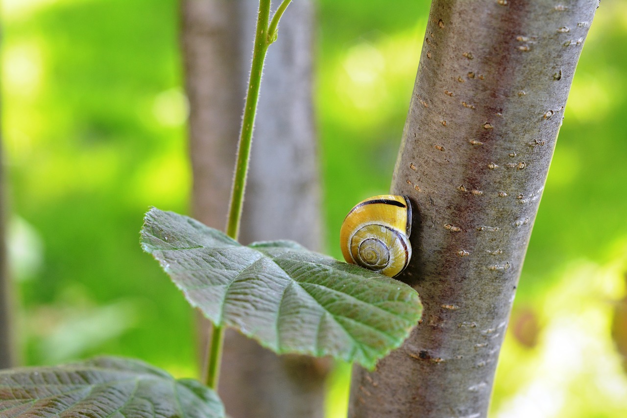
- Is the snail shell at 378,234 more than 10 millimetres wide, edge to edge? Write 1 for yes and 0 for no.
= 1
